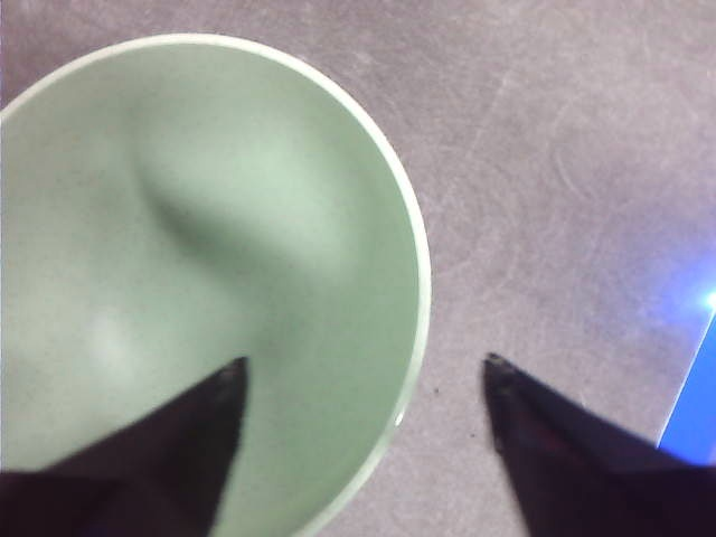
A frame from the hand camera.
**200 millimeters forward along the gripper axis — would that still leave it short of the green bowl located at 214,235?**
no

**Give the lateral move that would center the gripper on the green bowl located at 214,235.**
6.7 centimeters to the left

